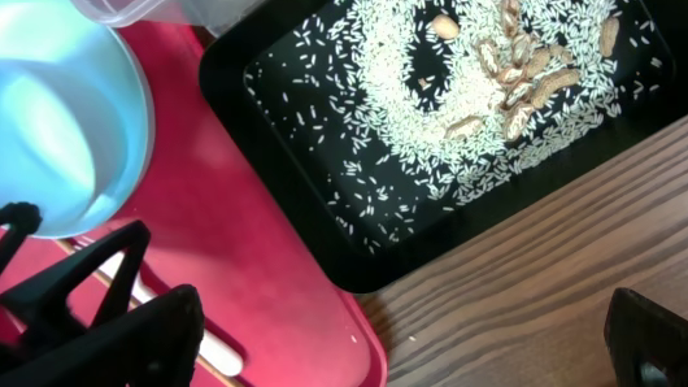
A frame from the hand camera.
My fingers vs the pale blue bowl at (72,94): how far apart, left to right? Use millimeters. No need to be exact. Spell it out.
Two hundred eighteen millimetres to the left
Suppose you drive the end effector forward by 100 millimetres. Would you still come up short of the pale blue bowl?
Yes
